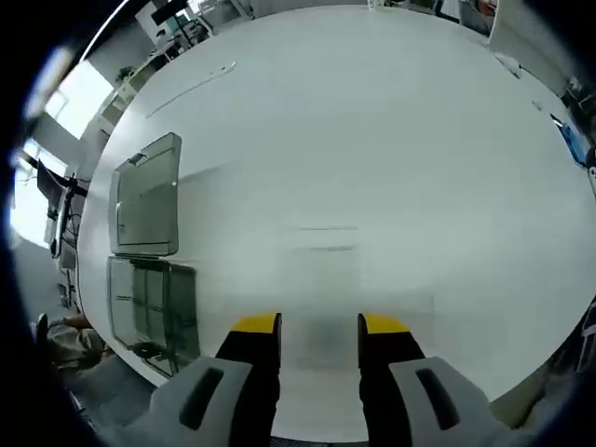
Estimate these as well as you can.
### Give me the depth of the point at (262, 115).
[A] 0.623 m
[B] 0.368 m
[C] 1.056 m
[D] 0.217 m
D

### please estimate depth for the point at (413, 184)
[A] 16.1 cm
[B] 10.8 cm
A

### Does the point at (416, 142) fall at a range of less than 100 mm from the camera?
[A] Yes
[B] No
B

